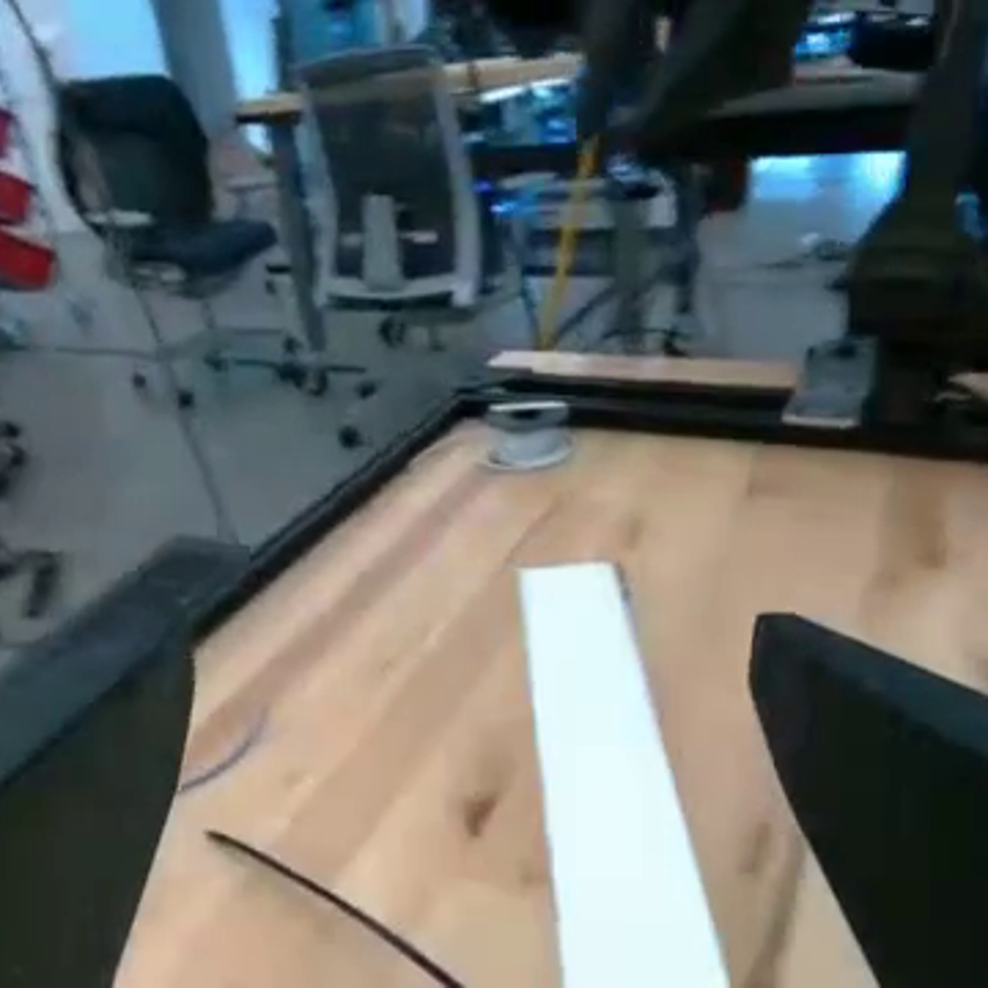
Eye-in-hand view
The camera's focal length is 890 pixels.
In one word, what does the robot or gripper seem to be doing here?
Reaching

TCP to the spot at pixel <616, 742>, side/vertical/depth components? Round it. Say it as you would aloud.
Three inches to the right, seven inches down and nine inches forward

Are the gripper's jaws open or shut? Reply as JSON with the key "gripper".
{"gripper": "open"}

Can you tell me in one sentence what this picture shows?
Two dark gripper fingers frame a long white strip on a wooden tabletop, with a small grey-white round object near the far corner and office chairs in the background.

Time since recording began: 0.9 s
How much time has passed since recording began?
0.9 seconds

